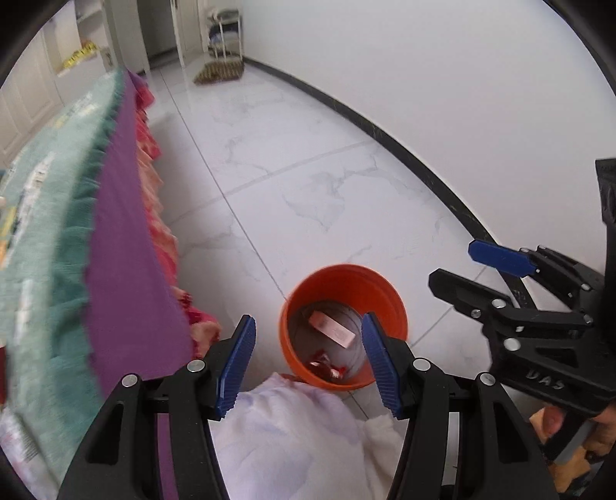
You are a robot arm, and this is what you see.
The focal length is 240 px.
Question: Is the purple cloth seen at 123,269 less than 5in out from the lens? True or false?
Answer: false

Question: Please tell me the depth of the orange bin seen at 393,308 as seen from the camera. Answer in inches. Just the number.
Answer: 16.5

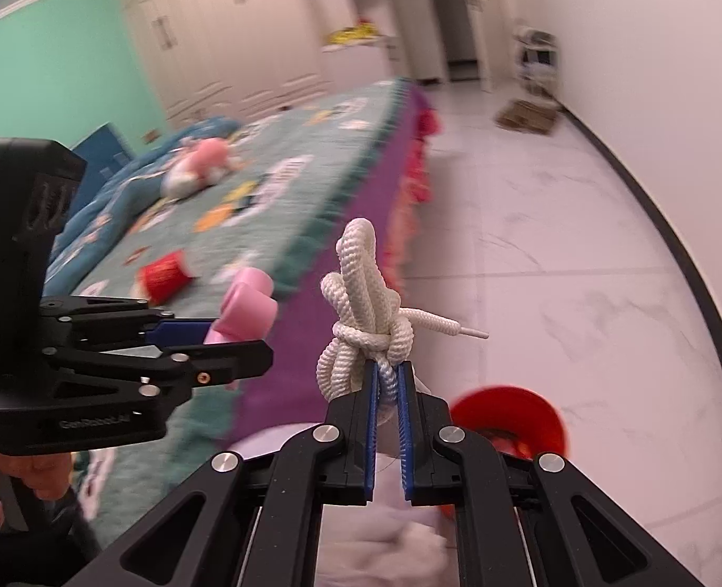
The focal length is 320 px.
Question: Is the spot at 510,23 less than 40in out from the lens? True or false?
Answer: false

Question: Please tell me the depth of the red bin seen at 509,420 as seen from the camera. Answer in inches. Just the number.
Answer: 21.7

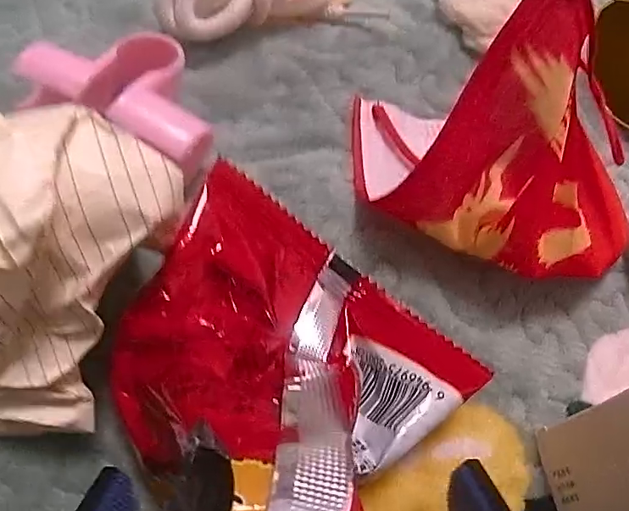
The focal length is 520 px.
Question: Is the pink plastic clip seen at 119,92 less than 10in out from the lens? True or false?
Answer: true

Question: Please tell me the depth of the spot at 359,298 as seen from the camera. Answer in inches. Just the number.
Answer: 5.7

